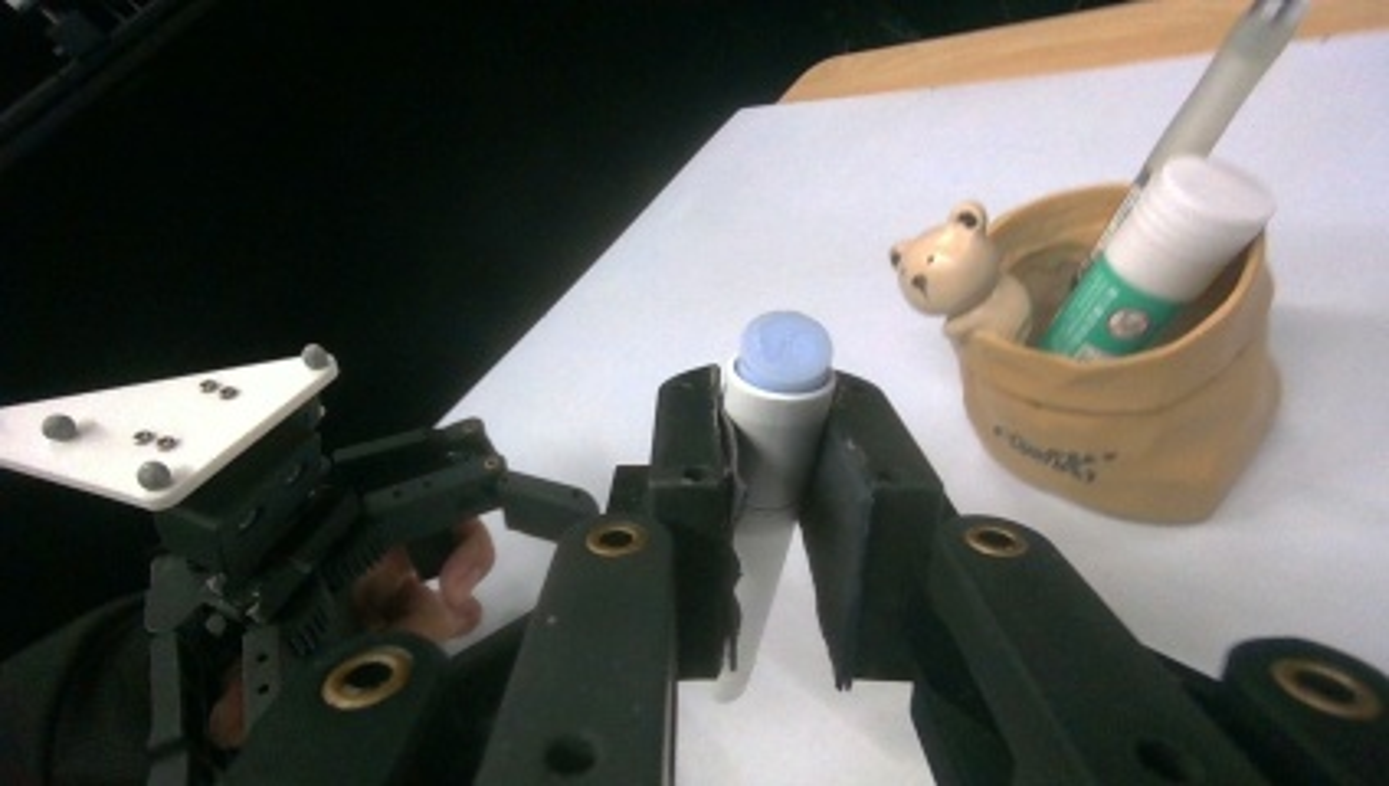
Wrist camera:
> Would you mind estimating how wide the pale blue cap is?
0.4 inches
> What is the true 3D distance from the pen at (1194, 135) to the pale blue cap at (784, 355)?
5.9 inches
